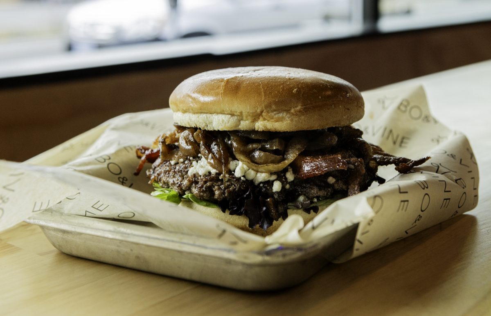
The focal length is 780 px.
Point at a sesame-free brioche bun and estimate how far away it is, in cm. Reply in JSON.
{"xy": [266, 100], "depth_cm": 44.0}
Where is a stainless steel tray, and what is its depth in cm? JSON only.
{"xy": [188, 252], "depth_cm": 37.5}
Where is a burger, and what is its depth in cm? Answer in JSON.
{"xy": [263, 146], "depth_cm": 45.3}
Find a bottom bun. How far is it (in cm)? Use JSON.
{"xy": [244, 220], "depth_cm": 44.6}
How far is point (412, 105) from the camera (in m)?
0.582
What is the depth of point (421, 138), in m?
0.555
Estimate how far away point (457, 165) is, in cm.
47.8
